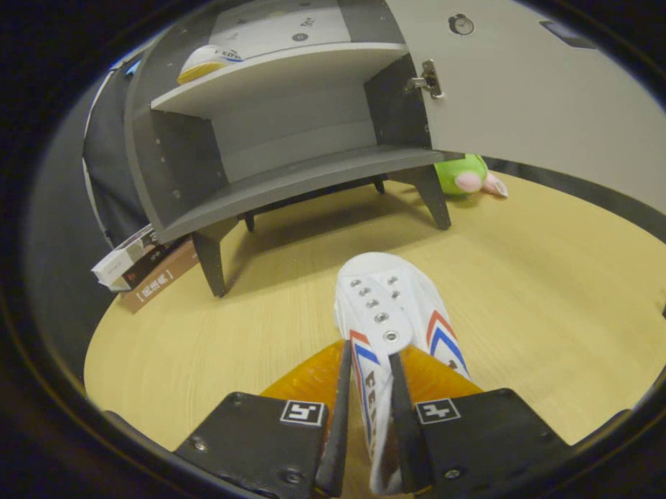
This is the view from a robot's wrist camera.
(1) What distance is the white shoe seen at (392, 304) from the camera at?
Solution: 149 millimetres.
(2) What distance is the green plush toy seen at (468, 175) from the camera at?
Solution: 347 millimetres.
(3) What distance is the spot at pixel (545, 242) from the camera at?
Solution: 221 millimetres.
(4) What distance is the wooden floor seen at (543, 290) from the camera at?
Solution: 162 millimetres.
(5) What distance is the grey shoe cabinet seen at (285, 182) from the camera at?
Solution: 221 millimetres.
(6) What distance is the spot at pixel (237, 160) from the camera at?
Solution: 431 millimetres.
